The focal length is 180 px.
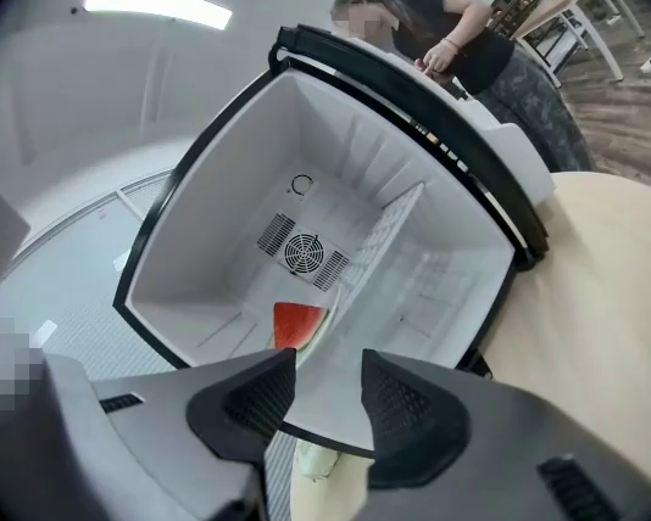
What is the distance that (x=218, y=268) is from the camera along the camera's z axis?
35.3cm

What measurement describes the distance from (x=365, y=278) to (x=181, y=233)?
24.8 centimetres

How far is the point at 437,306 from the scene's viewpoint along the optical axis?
0.989 ft

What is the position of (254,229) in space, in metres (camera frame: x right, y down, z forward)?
(-0.156, -0.068, 0.385)

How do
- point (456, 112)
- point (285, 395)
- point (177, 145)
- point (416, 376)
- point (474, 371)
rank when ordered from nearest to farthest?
1. point (416, 376)
2. point (285, 395)
3. point (456, 112)
4. point (474, 371)
5. point (177, 145)

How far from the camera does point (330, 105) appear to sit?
0.200 metres

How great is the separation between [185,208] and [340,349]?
405 mm

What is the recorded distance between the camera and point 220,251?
32.4 centimetres

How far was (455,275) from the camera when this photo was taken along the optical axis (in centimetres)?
30.0

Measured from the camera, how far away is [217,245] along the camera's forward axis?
0.304 m

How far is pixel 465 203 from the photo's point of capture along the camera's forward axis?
21.0cm

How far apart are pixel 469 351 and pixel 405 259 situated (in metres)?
0.245

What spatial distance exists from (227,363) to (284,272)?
333 millimetres

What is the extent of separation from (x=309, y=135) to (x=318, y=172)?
9.9 cm

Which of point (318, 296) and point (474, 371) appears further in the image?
point (318, 296)

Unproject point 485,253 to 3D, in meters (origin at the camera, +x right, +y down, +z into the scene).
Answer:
(0.269, -0.012, 0.249)

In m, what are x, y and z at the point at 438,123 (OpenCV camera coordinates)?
(0.126, -0.156, 0.158)

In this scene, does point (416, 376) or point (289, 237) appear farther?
point (289, 237)

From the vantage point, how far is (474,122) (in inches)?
5.98

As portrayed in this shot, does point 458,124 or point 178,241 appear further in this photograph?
point 178,241

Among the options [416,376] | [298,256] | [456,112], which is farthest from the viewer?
[298,256]

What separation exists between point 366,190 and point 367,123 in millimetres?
159

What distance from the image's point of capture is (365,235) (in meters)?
0.401
